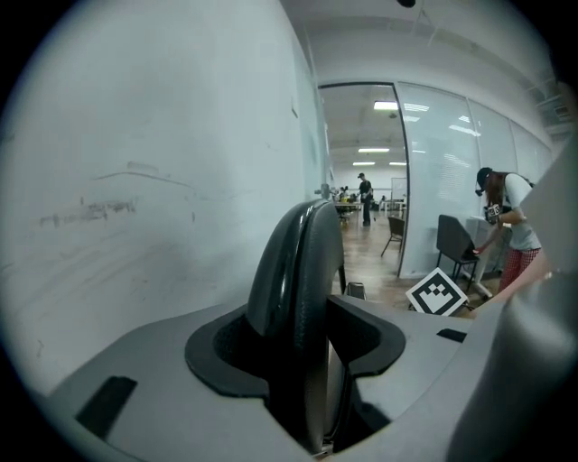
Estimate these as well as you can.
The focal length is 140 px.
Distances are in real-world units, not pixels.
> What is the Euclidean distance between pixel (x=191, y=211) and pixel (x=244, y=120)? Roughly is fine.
9 inches
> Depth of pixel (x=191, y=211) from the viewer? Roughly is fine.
6 inches
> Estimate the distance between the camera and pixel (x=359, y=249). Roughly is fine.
93 inches
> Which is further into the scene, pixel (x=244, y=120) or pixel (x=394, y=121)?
Pixel (x=394, y=121)
